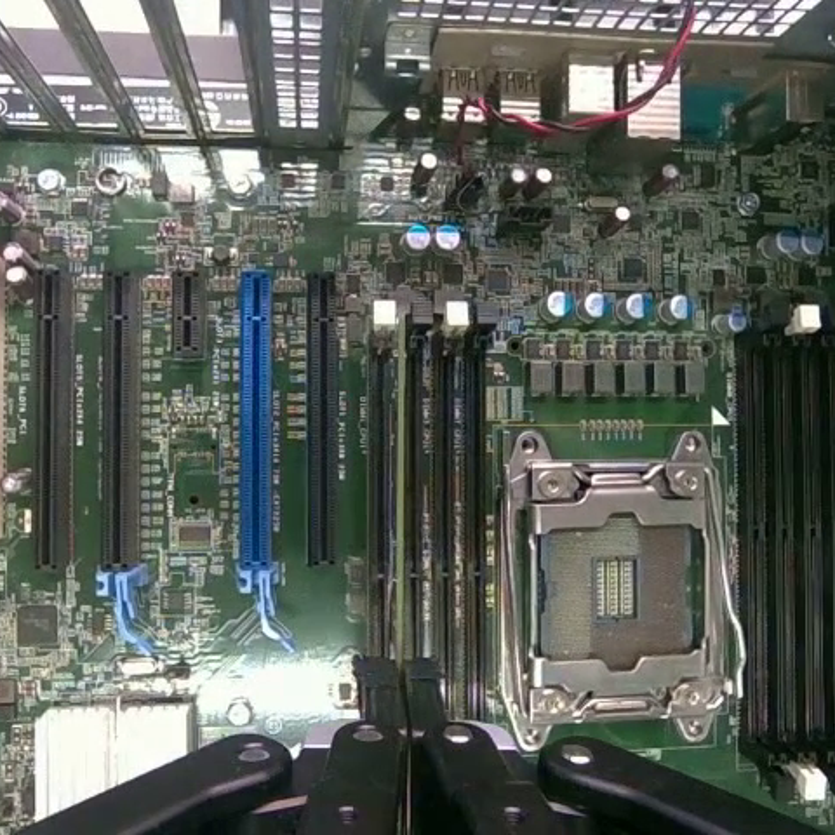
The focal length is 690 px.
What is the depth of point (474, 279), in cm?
22.7
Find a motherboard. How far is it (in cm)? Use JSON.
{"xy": [265, 421], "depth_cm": 21.7}
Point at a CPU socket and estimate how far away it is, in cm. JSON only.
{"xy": [616, 601], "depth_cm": 22.6}
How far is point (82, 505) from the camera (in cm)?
21.4
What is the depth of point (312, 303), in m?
0.22
